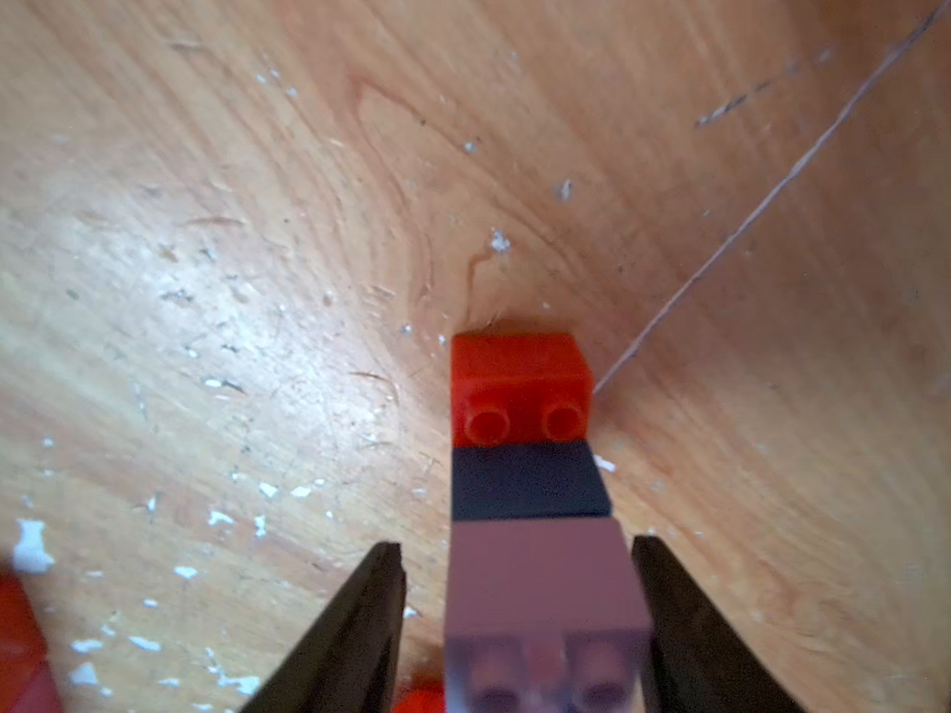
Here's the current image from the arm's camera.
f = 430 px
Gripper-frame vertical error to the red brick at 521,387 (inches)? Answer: 1.4 in up.
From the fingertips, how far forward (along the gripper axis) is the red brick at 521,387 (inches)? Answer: Approx. 0.4 in.
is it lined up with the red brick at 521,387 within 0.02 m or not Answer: No.
